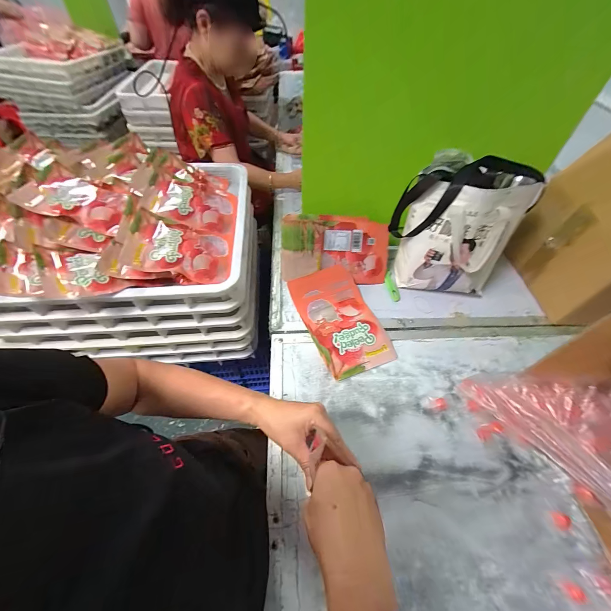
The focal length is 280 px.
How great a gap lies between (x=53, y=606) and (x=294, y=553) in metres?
0.354

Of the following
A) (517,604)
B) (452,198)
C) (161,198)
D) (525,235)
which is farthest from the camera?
(525,235)

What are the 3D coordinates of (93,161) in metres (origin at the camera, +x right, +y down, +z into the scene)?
(-0.544, -0.369, 0.709)

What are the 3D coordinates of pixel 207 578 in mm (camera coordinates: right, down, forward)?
(-164, 457, 463)

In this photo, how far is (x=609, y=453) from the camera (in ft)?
1.429

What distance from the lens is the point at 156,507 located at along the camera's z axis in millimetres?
511

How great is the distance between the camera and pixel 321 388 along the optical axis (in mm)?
577

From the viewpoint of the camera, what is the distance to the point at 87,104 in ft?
4.874

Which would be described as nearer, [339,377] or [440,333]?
[339,377]

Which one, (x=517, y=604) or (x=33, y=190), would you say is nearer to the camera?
(x=517, y=604)

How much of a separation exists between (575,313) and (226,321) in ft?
2.631

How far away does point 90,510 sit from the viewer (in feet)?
1.578

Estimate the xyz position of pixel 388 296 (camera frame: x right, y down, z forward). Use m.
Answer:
(0.215, -0.023, 0.721)

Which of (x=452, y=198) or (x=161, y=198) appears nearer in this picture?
(x=452, y=198)

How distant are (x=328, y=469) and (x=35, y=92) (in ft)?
7.451

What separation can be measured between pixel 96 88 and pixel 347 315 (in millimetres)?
1933

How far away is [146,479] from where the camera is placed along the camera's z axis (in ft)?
1.730

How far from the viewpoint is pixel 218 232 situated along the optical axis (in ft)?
2.271

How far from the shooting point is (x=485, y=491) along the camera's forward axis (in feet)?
1.544

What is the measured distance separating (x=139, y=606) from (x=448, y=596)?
0.464m

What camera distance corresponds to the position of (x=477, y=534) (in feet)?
1.425

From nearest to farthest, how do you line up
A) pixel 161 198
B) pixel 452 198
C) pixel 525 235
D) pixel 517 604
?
pixel 517 604 < pixel 452 198 < pixel 161 198 < pixel 525 235

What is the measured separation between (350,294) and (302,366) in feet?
0.744
